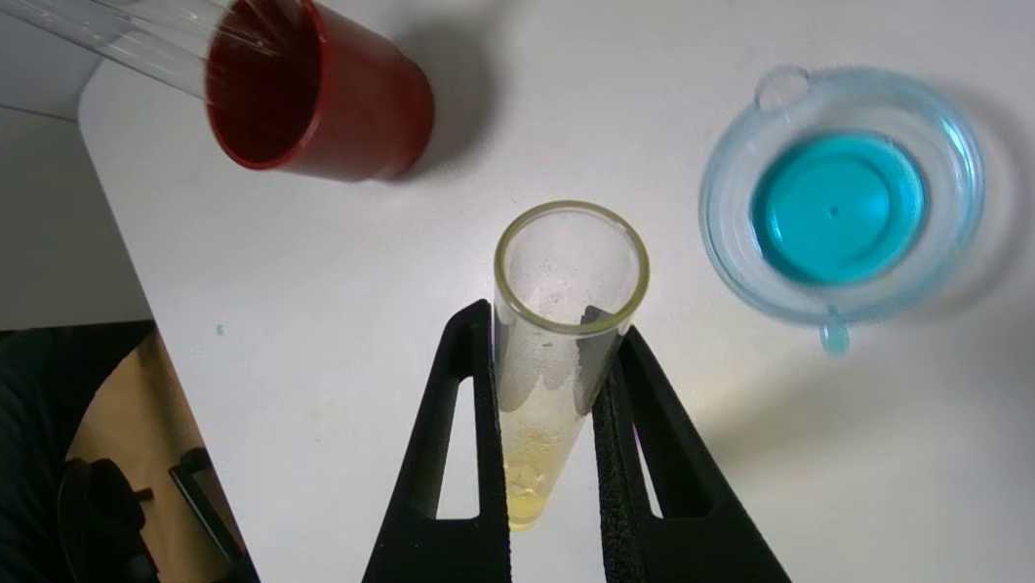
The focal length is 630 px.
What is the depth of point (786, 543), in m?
0.28
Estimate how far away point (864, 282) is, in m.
0.25
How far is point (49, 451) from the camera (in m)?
1.02
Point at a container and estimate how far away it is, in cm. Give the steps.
Position in the image: (959, 166)
Endpoints: (723, 134), (961, 259)
Span in the image = √((961 - 723)² + (259 - 134)²) = 269 px
Physical span ≈ 10.2 cm
Distance from the camera = focal length × physical span / span in the image = 630 × 10.2 / 269 = 23.9 cm
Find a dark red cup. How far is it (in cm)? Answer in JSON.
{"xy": [338, 89], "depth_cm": 27.2}
